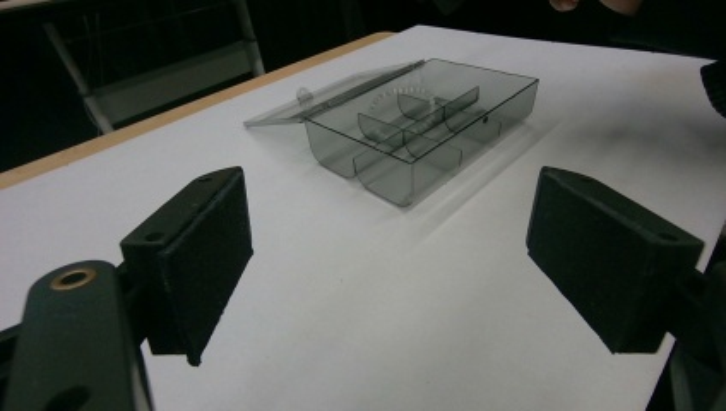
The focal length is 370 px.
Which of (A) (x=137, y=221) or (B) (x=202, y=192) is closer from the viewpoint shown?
(B) (x=202, y=192)

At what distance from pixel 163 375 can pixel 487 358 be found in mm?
169

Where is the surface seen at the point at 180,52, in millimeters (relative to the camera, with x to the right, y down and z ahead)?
(-596, -502, 1206)

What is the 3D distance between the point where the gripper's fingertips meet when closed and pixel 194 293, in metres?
0.055

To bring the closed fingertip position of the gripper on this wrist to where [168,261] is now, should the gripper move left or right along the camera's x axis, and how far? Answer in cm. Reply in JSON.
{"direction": "left", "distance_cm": 4.0}

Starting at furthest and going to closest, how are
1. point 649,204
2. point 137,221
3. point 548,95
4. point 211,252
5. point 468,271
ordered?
point 548,95
point 137,221
point 649,204
point 468,271
point 211,252

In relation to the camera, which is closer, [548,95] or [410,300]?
[410,300]

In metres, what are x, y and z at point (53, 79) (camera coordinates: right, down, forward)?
(-0.977, -0.399, 1.164)

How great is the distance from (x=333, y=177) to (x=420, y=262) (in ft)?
0.412

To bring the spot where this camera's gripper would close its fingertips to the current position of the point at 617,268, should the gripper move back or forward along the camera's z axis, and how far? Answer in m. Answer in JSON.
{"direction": "back", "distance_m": 0.031}

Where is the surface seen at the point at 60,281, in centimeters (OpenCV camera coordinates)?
(-5.3, 1.3, 6.5)

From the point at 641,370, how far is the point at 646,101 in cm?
32.0

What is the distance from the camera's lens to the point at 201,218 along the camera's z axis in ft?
0.261

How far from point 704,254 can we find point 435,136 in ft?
0.707

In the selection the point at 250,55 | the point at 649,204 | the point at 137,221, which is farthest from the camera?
the point at 250,55

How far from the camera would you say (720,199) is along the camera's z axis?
257 millimetres

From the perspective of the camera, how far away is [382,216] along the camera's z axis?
11.05 inches

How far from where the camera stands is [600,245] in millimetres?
81

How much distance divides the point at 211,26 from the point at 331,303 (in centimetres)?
127.5

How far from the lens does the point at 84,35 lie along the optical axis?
106.6 cm

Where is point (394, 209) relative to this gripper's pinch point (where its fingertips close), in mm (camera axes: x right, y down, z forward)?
(19, 8, 177)

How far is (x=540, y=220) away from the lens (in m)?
0.101

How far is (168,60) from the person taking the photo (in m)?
1.201

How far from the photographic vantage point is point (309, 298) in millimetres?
227

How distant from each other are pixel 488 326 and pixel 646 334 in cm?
13.1

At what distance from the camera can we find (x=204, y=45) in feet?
4.036
